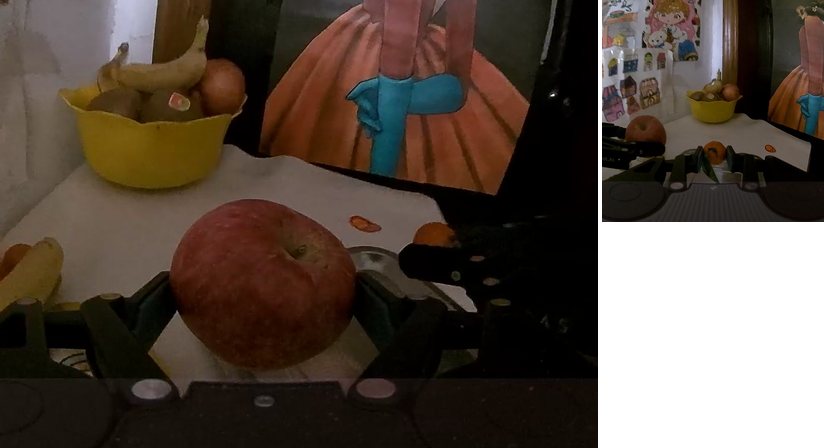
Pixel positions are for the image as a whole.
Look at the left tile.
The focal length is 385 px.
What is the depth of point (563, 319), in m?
0.10
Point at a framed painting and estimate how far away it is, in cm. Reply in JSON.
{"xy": [414, 14], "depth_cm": 67.1}
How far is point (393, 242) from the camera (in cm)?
41.7
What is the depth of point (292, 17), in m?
0.69
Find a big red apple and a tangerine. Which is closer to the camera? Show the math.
Big red apple: pixel (263, 282), depth: about 11.8 cm
Tangerine: pixel (435, 234), depth: about 19.2 cm
Compare the depths: 11.8 < 19.2
Closer: big red apple
